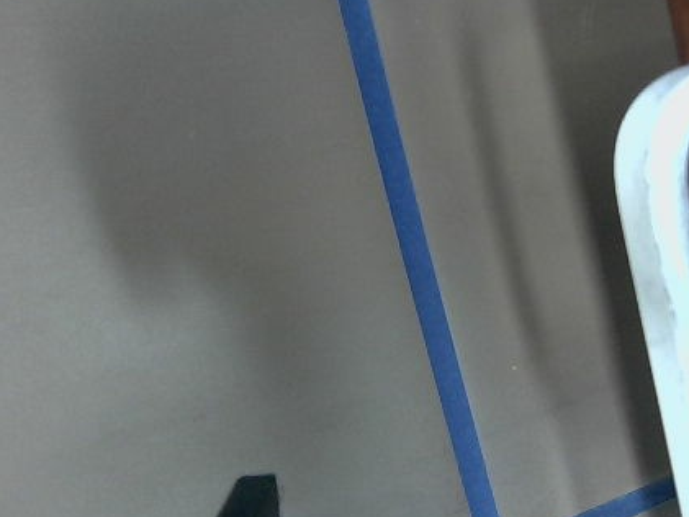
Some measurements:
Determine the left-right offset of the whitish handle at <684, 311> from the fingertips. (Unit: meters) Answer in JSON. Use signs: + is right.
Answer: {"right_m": 0.031}
